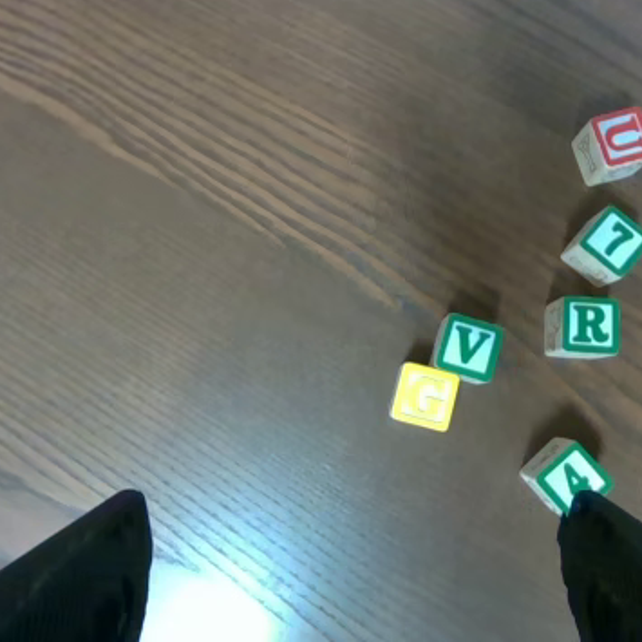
the plain yellow block seen at (x=429, y=386) width:
3.0 cm
distance camera to the plain yellow block seen at (x=429, y=386):
30.4 cm
